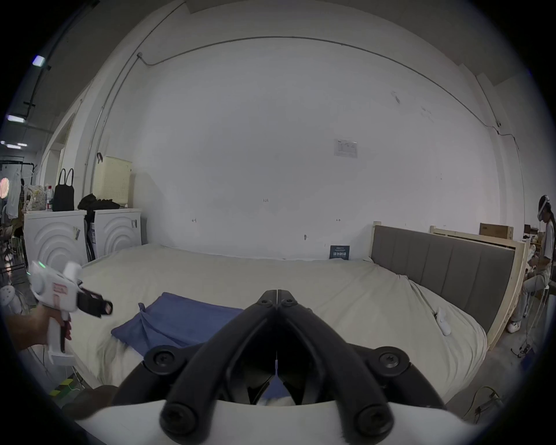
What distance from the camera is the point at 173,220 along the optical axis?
1.373m

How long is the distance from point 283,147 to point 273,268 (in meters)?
0.973

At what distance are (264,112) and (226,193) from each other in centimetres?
82.7

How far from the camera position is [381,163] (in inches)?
50.47

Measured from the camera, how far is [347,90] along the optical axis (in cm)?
123.7

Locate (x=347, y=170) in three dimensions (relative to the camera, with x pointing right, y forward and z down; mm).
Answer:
(607, 1301, -451)

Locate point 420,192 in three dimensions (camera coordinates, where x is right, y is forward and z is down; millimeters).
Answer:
(1486, 1276, -313)

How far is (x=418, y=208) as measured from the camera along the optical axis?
128.8 centimetres

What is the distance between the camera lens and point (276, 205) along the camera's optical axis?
1.336 metres

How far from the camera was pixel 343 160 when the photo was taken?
4.253 feet

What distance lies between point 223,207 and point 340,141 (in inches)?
46.67

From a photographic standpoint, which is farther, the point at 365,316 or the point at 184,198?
the point at 184,198

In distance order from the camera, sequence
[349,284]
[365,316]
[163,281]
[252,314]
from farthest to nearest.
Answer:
[349,284]
[163,281]
[365,316]
[252,314]

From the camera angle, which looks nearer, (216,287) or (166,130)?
(216,287)

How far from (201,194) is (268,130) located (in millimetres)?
818

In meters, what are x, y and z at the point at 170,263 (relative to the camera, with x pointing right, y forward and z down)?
(-0.702, 0.904, 0.265)

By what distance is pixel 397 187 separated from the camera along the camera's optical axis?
128.8 cm

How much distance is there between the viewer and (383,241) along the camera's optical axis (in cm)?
107.6

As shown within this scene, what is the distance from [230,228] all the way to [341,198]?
98.0cm

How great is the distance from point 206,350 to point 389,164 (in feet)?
5.755

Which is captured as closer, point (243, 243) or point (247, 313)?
point (247, 313)

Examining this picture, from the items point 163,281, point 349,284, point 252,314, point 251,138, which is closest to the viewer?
point 252,314

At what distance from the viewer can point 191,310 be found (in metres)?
0.492
